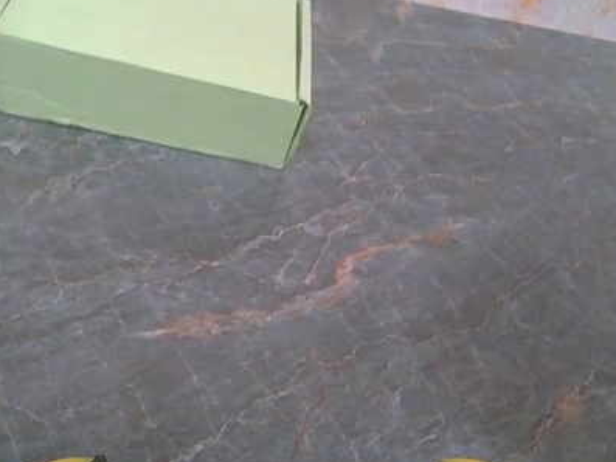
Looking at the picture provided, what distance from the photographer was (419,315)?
28.1 cm

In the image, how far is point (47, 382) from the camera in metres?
0.208

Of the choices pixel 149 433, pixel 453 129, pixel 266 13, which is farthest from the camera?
pixel 453 129

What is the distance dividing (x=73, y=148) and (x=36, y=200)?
38 mm

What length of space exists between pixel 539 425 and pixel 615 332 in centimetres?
8.1

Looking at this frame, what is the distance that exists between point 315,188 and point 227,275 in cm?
7.8

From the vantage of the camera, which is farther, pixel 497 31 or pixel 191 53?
pixel 497 31

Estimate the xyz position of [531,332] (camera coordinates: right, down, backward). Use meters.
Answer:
(0.105, 0.048, -0.294)

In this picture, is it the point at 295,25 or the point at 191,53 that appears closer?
the point at 191,53

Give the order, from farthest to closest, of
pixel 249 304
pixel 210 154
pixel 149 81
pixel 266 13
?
1. pixel 266 13
2. pixel 210 154
3. pixel 149 81
4. pixel 249 304

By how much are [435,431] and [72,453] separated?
0.138m

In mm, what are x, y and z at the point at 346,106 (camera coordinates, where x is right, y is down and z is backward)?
(23, -75, -374)

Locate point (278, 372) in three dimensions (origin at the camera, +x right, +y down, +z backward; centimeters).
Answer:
(-1.2, 5.6, -23.8)

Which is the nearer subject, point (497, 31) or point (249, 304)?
point (249, 304)

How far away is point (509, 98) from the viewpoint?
0.437 metres

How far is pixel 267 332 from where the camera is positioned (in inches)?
9.84

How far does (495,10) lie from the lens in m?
0.522

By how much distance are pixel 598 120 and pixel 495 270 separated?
0.202 meters

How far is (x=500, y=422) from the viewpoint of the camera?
10.04 inches

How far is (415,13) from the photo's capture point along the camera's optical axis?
483 millimetres

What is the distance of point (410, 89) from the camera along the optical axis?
0.408 meters

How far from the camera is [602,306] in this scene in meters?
0.322

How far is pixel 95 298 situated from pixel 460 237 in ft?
0.613
